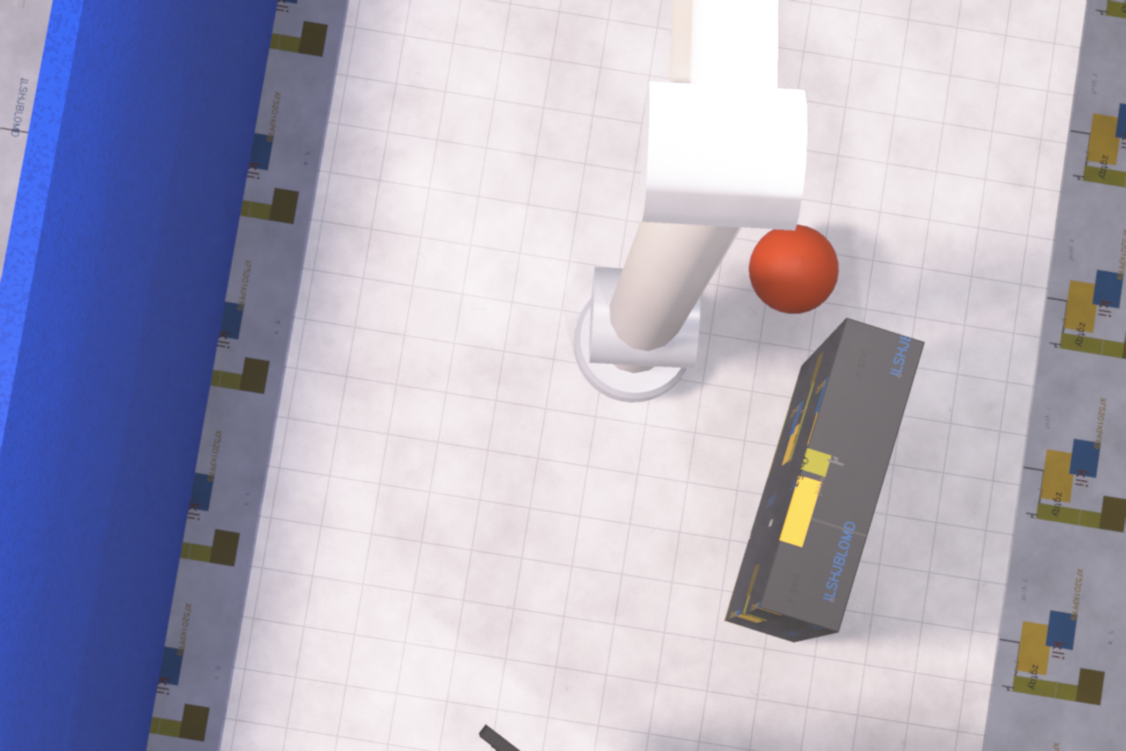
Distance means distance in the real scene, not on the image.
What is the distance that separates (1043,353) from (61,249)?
137.3 cm

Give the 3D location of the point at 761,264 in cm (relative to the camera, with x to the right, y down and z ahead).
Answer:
(14.6, -8.2, 207.5)

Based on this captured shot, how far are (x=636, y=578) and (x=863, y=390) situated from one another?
1.034ft

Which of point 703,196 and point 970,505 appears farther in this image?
point 970,505

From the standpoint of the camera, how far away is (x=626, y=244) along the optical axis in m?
2.129

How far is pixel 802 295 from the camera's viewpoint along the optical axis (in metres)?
2.070

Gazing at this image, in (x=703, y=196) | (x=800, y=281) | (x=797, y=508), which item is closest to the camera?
(x=703, y=196)

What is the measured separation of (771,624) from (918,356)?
23.3cm

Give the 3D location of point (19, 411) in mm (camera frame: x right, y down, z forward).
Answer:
(-359, 24, 1871)

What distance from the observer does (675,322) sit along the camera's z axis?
1808 millimetres

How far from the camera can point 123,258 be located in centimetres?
221.9

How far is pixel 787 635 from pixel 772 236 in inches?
11.52

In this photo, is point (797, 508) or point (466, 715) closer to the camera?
point (797, 508)

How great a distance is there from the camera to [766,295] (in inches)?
81.89

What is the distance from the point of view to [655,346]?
1936 millimetres

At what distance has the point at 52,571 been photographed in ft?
6.941

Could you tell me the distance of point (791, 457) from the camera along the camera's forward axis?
1952 mm
